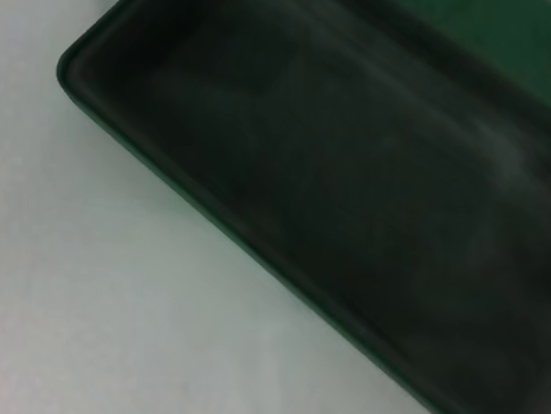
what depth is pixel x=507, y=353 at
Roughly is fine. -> 21 cm.
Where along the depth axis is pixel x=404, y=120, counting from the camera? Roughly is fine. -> 23 cm.
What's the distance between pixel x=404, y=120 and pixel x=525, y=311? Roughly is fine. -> 6 cm.
